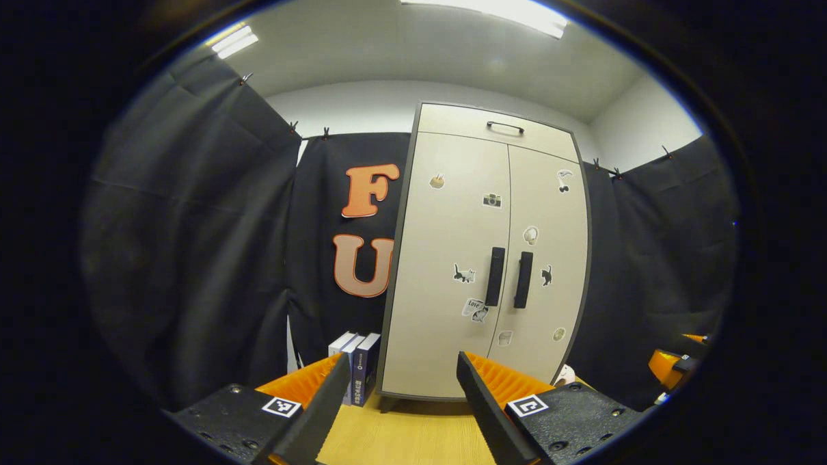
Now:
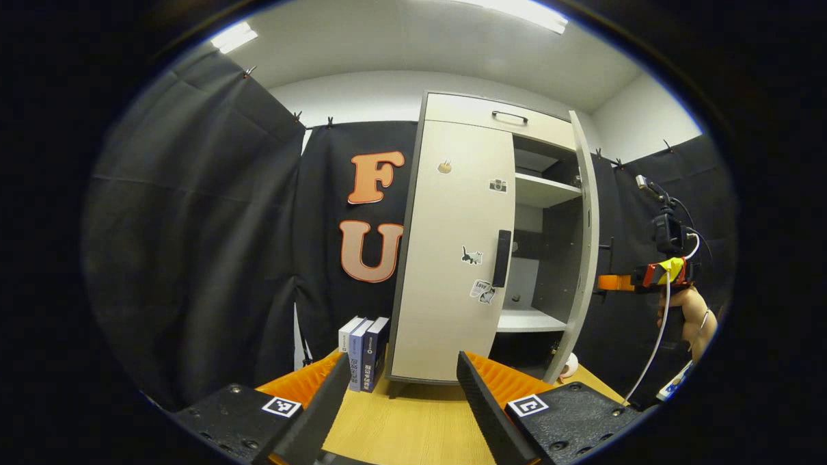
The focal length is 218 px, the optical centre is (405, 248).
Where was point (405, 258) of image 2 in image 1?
[396, 272]
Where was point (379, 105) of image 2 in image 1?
[375, 117]
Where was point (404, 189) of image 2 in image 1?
[396, 202]
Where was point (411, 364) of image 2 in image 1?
[402, 377]
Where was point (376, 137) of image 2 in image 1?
[372, 149]
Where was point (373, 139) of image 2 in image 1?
[368, 151]
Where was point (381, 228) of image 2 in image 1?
[374, 242]
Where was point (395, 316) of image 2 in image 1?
[386, 331]
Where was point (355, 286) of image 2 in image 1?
[347, 301]
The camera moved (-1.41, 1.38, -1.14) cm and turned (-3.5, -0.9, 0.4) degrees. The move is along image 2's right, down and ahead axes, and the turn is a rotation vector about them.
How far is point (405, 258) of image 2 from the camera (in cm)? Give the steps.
In image 1: (396, 272)
Lens distortion: small
Without the rotation = (396, 272) rotated by (3.5, 0.9, -0.4) degrees = (400, 259)
Disparity in x = 400 − 405 = -5 px, too small to triangulate
Depth by eye ≈ 51.9 cm
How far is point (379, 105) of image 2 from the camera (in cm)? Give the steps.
In image 1: (375, 117)
Lens distortion: too large to triangulate
Depth by eye ≈ 112.5 cm
